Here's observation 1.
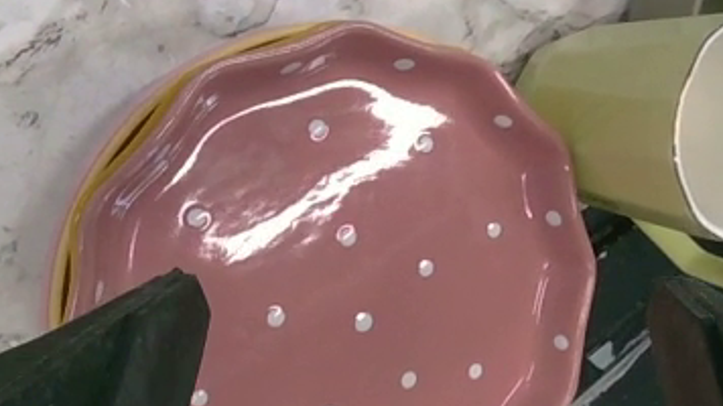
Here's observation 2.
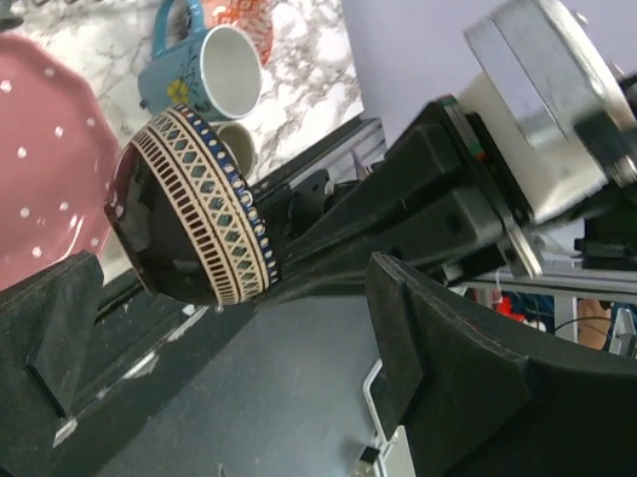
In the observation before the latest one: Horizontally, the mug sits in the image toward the right.
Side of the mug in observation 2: left.
